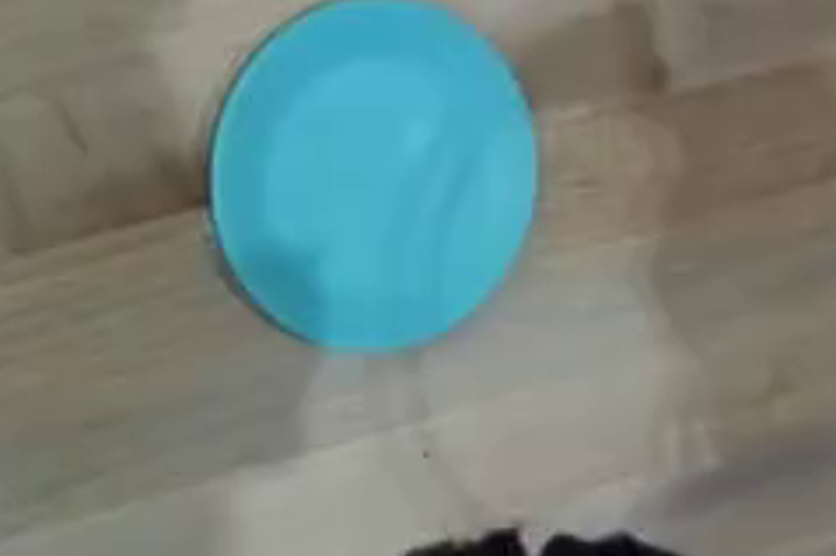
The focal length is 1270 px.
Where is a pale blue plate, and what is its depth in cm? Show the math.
Location: (372, 138)
Endpoints: (211, 174), (536, 174)
Apparent size = 536 − 211 = 325 px
Real size ≈ 11.4 cm
Depth = focal length × real size ÷ apparent size = 1270 × 11.4 ÷ 325 = 44.5 cm
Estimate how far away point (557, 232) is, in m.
0.45
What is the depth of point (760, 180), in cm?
46.9
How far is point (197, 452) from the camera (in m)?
0.44
